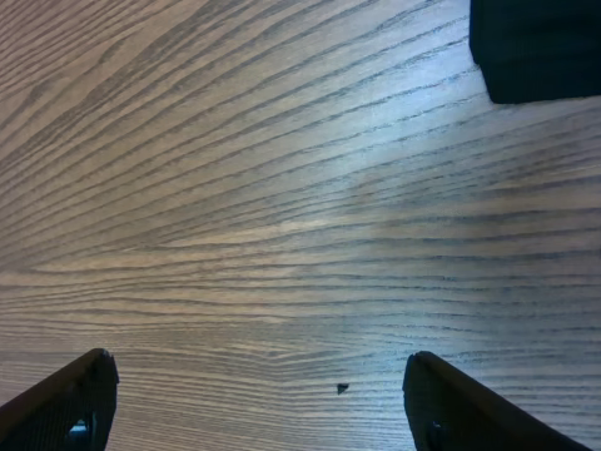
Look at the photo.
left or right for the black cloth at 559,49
Easy: right.
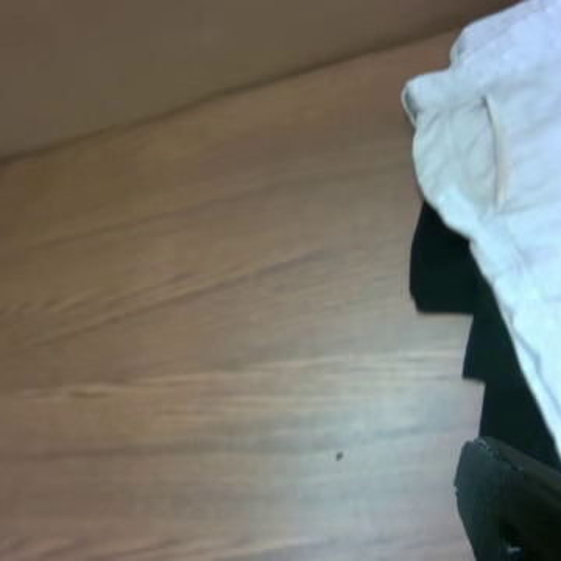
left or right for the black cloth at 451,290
Easy: right.
